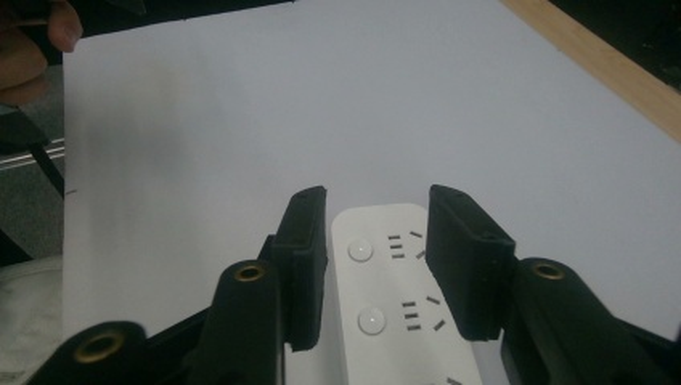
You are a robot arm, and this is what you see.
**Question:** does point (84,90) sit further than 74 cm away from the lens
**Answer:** No.

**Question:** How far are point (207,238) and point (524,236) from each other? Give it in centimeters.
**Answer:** My estimate is 23.1 cm.

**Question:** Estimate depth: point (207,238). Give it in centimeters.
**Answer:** It's about 24.6 cm away.

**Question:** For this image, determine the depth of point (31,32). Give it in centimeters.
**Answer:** It's 21.8 cm away.

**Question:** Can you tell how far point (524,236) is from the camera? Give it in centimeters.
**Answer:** I'd estimate 25.8 cm.

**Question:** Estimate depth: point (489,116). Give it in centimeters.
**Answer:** That's 32.9 cm.

